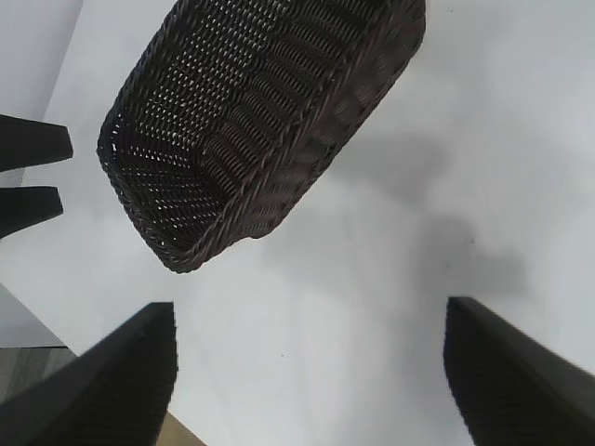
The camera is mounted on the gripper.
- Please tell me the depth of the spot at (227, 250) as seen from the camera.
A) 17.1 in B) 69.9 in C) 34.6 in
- A)
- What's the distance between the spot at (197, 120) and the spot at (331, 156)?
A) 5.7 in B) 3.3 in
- A)
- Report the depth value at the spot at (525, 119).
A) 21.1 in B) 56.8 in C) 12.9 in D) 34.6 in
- C)
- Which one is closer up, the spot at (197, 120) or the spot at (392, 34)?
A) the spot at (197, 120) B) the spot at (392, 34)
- B)
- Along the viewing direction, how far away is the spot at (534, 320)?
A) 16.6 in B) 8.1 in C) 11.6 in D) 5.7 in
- C)
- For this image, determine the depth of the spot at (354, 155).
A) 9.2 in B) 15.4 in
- B)
